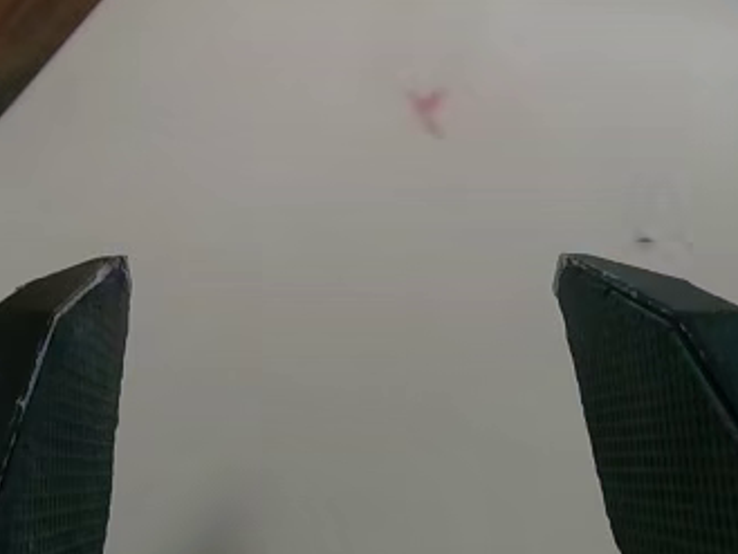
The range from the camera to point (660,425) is 3.3 inches.
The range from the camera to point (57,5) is 8.1 inches.
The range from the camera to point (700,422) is 3.0 inches.
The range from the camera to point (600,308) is 3.9 inches.
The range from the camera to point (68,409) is 3.1 inches.
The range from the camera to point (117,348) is 4.0 inches.
